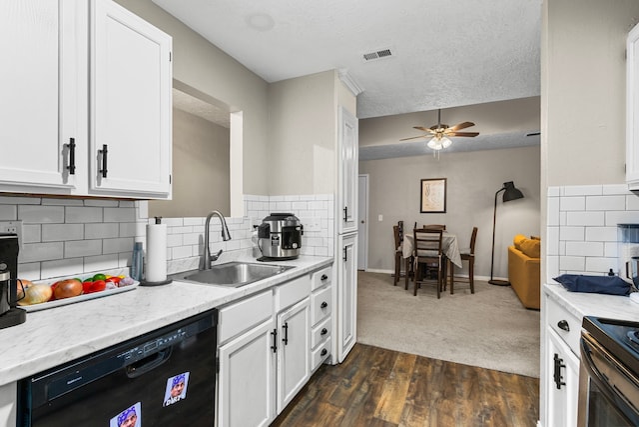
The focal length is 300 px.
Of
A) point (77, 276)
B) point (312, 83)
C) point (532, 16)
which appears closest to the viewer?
point (77, 276)

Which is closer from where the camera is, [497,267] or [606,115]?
[606,115]

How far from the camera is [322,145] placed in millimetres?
2486

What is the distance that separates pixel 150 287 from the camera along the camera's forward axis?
145 centimetres

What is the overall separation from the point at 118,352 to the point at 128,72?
44.1 inches

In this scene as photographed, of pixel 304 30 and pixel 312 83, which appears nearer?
pixel 304 30

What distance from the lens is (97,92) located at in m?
1.18

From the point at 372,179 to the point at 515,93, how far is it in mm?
3312

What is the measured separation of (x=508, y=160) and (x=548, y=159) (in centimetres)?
416

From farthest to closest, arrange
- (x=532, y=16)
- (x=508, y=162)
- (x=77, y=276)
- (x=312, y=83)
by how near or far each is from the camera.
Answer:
(x=508, y=162)
(x=312, y=83)
(x=532, y=16)
(x=77, y=276)

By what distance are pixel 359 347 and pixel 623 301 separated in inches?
78.0

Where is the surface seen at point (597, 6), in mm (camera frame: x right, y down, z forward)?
(1443, -1072, 1564)

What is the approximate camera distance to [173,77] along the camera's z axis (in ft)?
6.03

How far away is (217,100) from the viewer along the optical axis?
7.09 ft

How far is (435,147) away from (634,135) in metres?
2.92

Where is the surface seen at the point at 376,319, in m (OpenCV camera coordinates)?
(0.66, 1.22, 3.46)

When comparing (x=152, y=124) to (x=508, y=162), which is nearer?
(x=152, y=124)

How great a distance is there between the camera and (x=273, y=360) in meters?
1.68

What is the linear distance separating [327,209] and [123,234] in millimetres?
1428

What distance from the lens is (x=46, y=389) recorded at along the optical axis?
0.76m

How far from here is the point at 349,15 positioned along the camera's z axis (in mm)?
1822

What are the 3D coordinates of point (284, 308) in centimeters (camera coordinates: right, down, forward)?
(-21, 56, 178)

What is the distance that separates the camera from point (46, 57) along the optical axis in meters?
1.04
